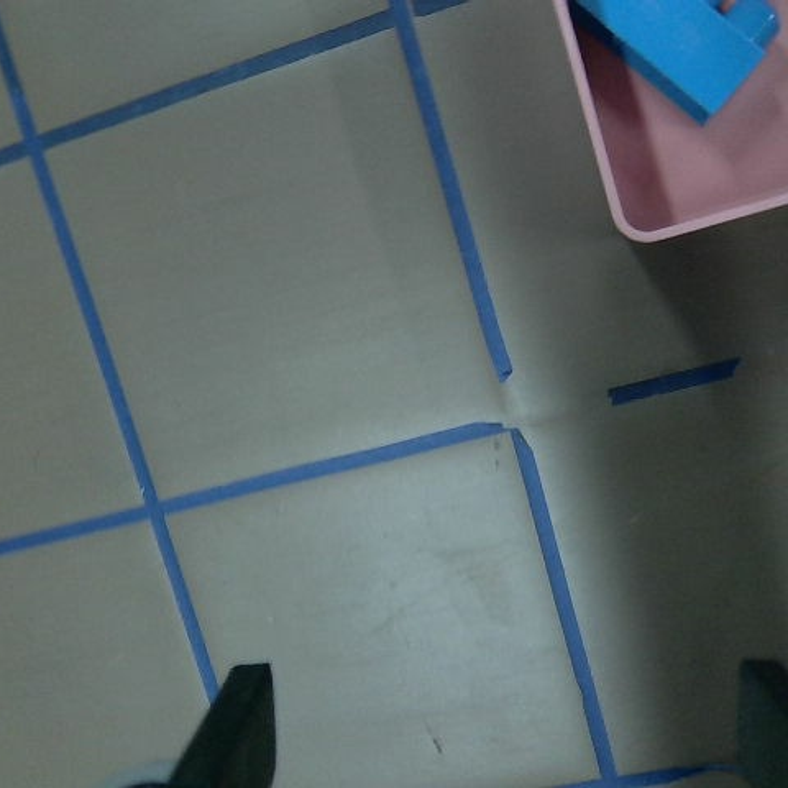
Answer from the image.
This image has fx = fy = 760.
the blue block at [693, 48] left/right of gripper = right
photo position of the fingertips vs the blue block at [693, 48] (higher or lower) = lower
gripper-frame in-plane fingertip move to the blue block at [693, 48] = right 4.1 inches; up 8.0 inches
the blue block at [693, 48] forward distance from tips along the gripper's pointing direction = 9.4 inches
